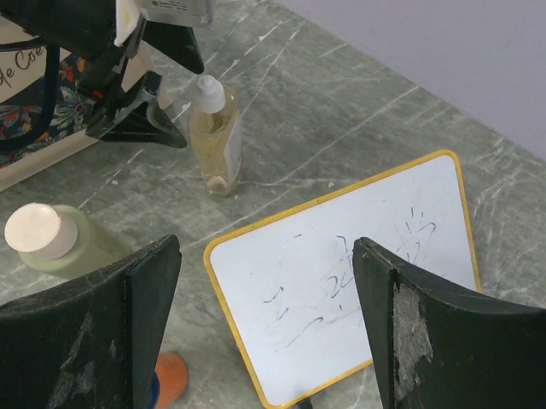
[INFO] distance from fingertips to the whiteboard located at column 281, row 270: 19.8 centimeters
[INFO] the white cap located at column 40, row 232 from gripper fingertips: 25.9 centimeters
[INFO] the pale green bottle L/R of the jaws: left
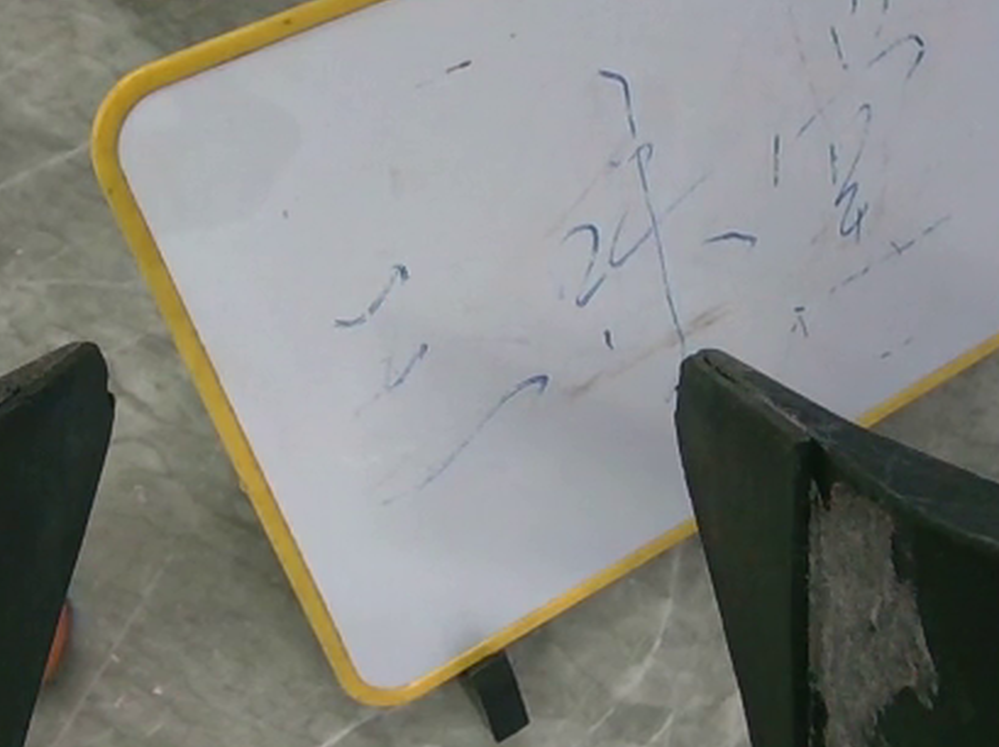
[INFO] distance from fingertips to the whiteboard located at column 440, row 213: 11.7 centimeters
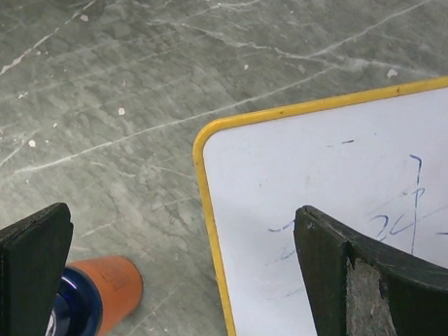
[INFO] distance from fingertips to the whiteboard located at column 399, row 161: 16.2 centimeters
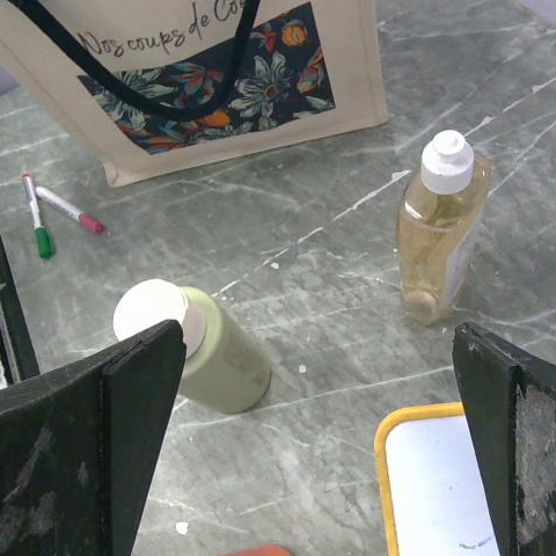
[INFO] distance from fingertips to the bottle located at column 444, row 199: 15.9 centimeters
